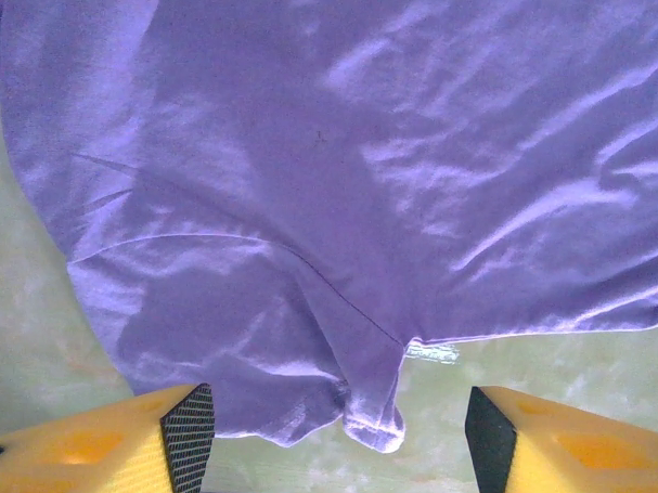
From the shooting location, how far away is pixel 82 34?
17.5 cm

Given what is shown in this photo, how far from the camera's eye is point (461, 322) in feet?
0.819

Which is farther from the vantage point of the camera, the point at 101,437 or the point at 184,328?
the point at 184,328

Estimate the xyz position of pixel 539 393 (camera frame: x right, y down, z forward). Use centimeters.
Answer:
(14.1, 9.9, 28.1)

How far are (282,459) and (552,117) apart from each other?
0.823ft

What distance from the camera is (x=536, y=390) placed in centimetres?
27.9

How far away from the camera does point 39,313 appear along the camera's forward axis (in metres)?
0.208

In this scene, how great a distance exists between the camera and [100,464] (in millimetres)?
63

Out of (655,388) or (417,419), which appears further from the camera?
(655,388)

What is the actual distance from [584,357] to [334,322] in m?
0.181

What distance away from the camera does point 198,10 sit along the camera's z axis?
18.2cm

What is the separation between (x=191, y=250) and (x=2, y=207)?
0.085m

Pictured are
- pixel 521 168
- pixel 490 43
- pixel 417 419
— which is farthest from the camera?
pixel 417 419

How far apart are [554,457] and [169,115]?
191 mm

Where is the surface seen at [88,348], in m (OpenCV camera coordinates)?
(-0.123, 0.052, 0.218)

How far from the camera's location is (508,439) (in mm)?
72

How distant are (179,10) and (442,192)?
0.495ft

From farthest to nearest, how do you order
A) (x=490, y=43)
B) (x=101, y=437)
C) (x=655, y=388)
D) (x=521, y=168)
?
(x=655, y=388) > (x=521, y=168) > (x=490, y=43) > (x=101, y=437)

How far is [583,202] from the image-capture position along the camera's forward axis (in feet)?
0.797

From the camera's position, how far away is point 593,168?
238mm

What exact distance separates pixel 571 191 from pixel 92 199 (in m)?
0.251

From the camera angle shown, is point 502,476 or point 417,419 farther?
point 417,419

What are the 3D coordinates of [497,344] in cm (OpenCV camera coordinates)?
(10.5, 6.1, 26.3)
